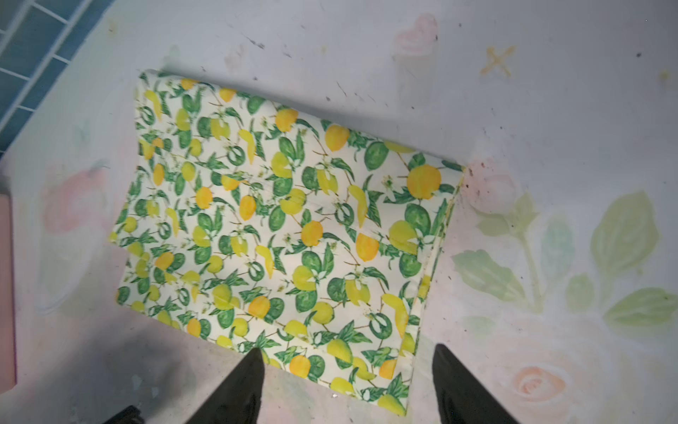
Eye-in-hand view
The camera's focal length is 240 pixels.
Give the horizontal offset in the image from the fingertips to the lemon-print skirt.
58 mm left.

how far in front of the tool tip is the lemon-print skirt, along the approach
141 mm.

